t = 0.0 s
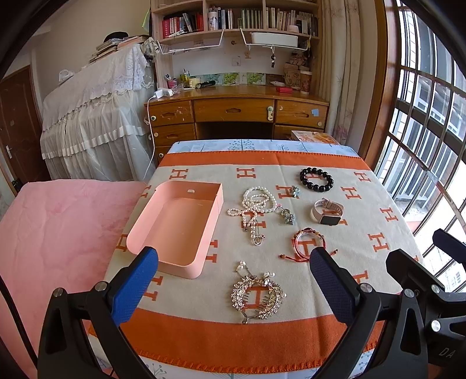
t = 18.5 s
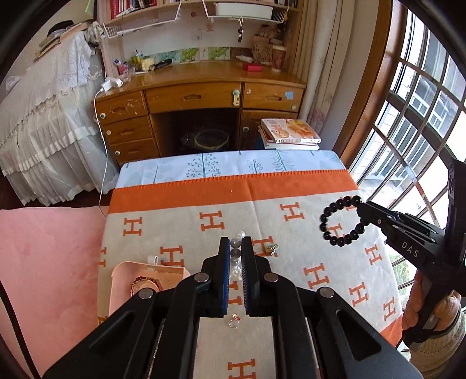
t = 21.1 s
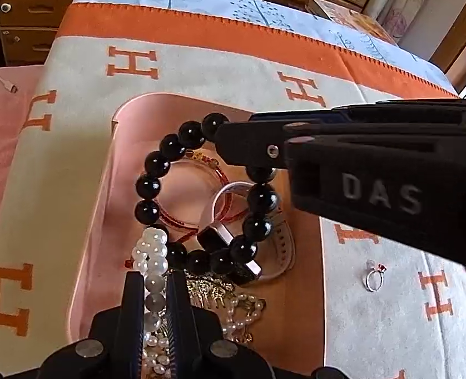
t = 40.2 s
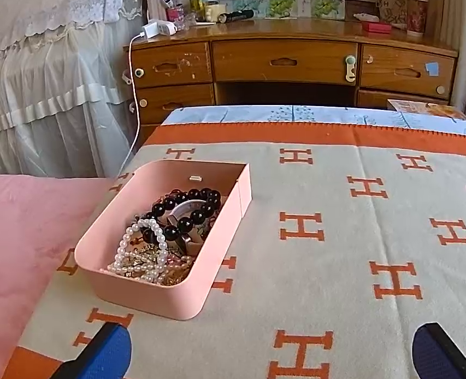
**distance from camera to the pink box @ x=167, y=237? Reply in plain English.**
The pink box @ x=167, y=237 lies at roughly 31.0 cm from the camera.

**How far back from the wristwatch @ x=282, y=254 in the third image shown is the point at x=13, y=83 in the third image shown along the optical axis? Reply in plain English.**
How much farther the point at x=13, y=83 in the third image shown is than the wristwatch @ x=282, y=254 in the third image shown from the camera: 16.8 cm.

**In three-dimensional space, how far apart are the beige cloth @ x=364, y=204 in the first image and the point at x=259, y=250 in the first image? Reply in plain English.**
The segment joining the beige cloth @ x=364, y=204 in the first image and the point at x=259, y=250 in the first image has a length of 28.9 cm.

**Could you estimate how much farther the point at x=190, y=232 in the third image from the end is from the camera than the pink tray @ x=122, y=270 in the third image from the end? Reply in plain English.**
The point at x=190, y=232 in the third image from the end is more remote from the camera than the pink tray @ x=122, y=270 in the third image from the end by 8.8 cm.

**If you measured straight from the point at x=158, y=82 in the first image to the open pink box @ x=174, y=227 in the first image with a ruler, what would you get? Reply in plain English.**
Straight-line distance, the point at x=158, y=82 in the first image to the open pink box @ x=174, y=227 in the first image: 128.3 cm.

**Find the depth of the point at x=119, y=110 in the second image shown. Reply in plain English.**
Seen from the camera, the point at x=119, y=110 in the second image shown lies at a depth of 74.2 cm.

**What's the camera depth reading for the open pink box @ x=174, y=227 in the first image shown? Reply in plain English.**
The distance between the lens and the open pink box @ x=174, y=227 in the first image shown is 32.3 cm.

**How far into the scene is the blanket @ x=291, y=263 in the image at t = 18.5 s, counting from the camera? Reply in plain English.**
The blanket @ x=291, y=263 in the image at t = 18.5 s sits 31.0 cm from the camera.

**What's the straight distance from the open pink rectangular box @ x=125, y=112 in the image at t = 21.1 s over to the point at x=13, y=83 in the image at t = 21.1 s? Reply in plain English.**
Taking depth into account, the open pink rectangular box @ x=125, y=112 in the image at t = 21.1 s and the point at x=13, y=83 in the image at t = 21.1 s are 32.3 cm apart.

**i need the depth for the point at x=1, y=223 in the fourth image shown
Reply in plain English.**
The point at x=1, y=223 in the fourth image shown lies at roughly 65.6 cm from the camera.

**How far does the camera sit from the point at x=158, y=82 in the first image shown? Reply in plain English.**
The depth of the point at x=158, y=82 in the first image shown is 111.8 cm.

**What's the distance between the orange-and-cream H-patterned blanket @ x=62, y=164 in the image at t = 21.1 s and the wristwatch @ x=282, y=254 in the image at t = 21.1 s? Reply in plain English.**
The distance from the orange-and-cream H-patterned blanket @ x=62, y=164 in the image at t = 21.1 s to the wristwatch @ x=282, y=254 in the image at t = 21.1 s is 16.1 cm.

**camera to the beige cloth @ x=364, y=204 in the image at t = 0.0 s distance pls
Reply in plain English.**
The beige cloth @ x=364, y=204 in the image at t = 0.0 s has a depth from the camera of 34.9 cm.

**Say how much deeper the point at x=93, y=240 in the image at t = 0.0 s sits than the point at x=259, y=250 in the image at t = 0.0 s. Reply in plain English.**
The point at x=93, y=240 in the image at t = 0.0 s is more remote from the camera than the point at x=259, y=250 in the image at t = 0.0 s by 15.7 cm.

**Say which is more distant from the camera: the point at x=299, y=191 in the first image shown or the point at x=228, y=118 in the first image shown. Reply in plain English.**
Seen from the camera, of the point at x=299, y=191 in the first image shown and the point at x=228, y=118 in the first image shown the further one is the point at x=228, y=118 in the first image shown.

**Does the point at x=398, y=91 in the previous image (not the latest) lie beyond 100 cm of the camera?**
No.

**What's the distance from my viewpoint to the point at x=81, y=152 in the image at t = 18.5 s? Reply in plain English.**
The point at x=81, y=152 in the image at t = 18.5 s is at a depth of 79.1 cm.

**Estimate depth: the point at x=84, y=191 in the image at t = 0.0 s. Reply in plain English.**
The camera's distance to the point at x=84, y=191 in the image at t = 0.0 s comes out to 63.2 cm.

